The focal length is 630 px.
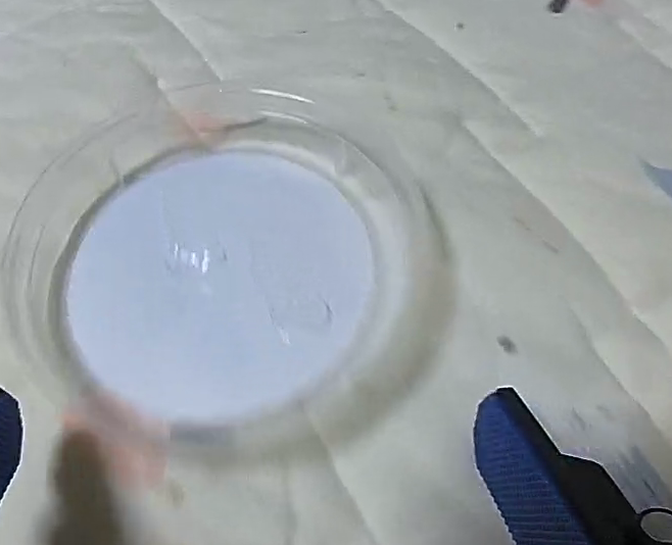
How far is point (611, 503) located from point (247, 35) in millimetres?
173

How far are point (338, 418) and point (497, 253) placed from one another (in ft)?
0.180

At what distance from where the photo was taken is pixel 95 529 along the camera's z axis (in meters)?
0.115

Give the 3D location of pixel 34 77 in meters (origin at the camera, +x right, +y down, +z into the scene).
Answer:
(-0.103, -0.067, 0.191)

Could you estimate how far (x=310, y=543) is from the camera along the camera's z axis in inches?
4.50

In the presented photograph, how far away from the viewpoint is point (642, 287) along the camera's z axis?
0.141m

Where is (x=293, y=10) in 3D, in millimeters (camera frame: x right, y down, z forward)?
(-13, -88, 200)

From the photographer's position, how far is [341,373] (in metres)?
0.133

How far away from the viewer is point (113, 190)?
162mm

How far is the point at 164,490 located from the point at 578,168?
129 mm

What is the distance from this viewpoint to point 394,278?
0.145 meters

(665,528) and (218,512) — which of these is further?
(218,512)

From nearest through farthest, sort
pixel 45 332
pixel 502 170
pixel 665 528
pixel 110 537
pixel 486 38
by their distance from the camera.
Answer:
pixel 665 528
pixel 110 537
pixel 45 332
pixel 502 170
pixel 486 38

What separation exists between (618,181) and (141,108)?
139 millimetres

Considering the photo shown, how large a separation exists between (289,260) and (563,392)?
70 millimetres

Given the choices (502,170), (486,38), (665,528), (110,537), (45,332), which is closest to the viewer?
(665,528)

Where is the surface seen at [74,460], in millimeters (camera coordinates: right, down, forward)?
(-55, 42, 123)

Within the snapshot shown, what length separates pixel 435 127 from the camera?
16.9 cm

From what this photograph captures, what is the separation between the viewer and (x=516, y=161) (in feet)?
0.532

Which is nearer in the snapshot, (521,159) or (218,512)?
(218,512)

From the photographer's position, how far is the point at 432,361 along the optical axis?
13.4 centimetres

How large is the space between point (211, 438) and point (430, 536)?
4.9 cm
